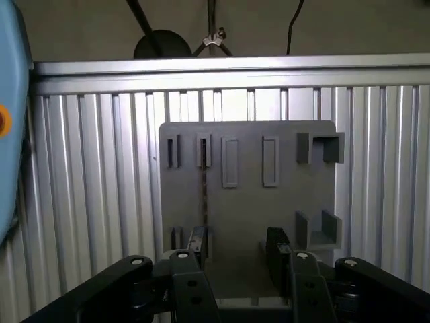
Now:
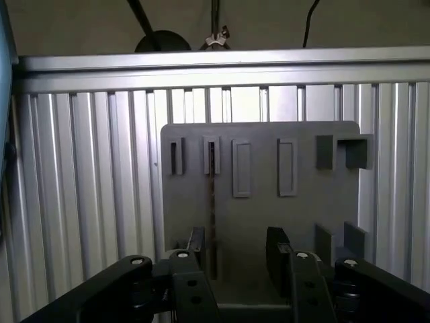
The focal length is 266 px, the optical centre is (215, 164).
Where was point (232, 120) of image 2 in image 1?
[222, 119]
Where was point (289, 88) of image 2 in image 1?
[273, 90]
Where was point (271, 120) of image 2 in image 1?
[256, 119]
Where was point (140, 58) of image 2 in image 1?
[141, 64]
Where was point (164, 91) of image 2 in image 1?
[162, 93]
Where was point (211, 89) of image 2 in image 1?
[203, 92]
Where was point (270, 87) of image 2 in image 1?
[256, 90]
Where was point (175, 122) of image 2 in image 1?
[171, 120]
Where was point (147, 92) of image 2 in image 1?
[147, 94]
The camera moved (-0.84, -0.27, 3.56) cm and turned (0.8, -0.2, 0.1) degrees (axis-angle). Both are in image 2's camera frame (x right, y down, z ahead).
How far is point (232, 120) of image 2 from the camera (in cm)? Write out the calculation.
Match in image 1: (222, 119)
Lens distortion: small
Corrected for the turn = (222, 119) rotated by (-0.8, 0.2, -0.1) degrees = (223, 123)
Disparity in x = 223 - 232 = -9 px, too small to triangulate
Depth: about 27.7 cm
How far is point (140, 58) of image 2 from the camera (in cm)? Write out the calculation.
Match in image 1: (141, 64)
Lens distortion: small
Corrected for the turn = (141, 64) rotated by (-0.8, 0.2, -0.1) degrees = (142, 68)
Disparity in y = 68 - 58 = 10 px
Pixels from centre = 68 - 164 = -96 px
Depth = (focal length * move down - pixels from centre * move ahead) / disparity = (266 * (-0.27) - (-96) * 3.56) / 10 = (-71.82 - (-341.76)) / 10 = 269.94 / 10 = 27.0 cm
